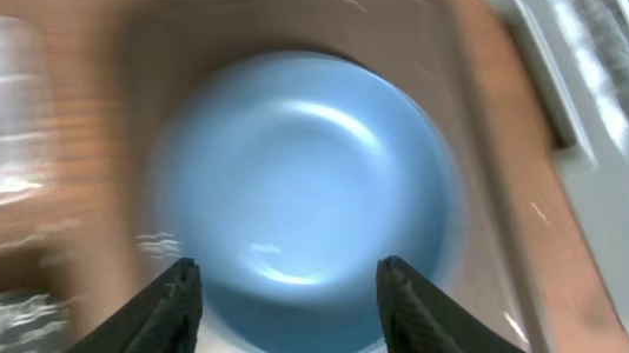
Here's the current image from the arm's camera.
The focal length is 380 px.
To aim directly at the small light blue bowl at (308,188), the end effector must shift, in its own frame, down.
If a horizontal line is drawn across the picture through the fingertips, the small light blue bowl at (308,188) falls above it.
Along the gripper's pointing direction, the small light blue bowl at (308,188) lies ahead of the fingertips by 18.4 cm.
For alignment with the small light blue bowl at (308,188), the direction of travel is right.
